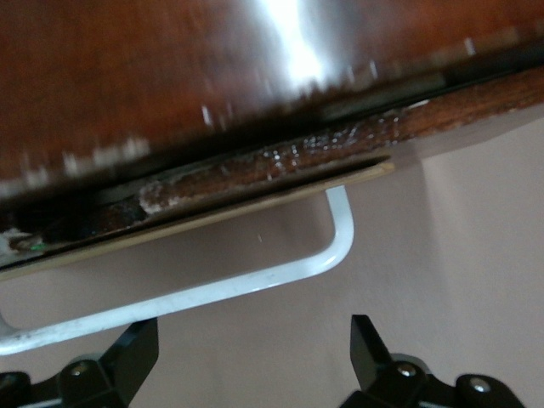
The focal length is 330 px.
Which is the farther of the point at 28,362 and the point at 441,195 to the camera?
the point at 28,362

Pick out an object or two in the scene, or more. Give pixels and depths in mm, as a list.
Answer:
- drawer (212,217): 126 mm

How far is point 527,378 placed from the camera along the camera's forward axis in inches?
10.18

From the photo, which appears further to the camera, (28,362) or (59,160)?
(28,362)

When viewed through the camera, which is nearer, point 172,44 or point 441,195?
point 172,44

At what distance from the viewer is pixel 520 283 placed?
264 millimetres

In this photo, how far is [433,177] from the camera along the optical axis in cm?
27.6

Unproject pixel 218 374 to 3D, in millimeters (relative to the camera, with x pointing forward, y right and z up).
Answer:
(279, -48, -142)

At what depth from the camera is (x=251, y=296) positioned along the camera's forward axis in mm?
282

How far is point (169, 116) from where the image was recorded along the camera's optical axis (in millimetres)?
75

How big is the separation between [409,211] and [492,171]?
0.076 m

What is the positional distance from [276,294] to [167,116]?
0.745ft

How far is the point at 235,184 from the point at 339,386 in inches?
9.73

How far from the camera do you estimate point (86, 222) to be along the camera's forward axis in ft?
0.314

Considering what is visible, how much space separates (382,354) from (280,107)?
0.308 feet

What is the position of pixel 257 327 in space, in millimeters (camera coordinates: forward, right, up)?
(279, -15, -102)

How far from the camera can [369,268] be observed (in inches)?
10.82

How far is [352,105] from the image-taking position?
0.249ft
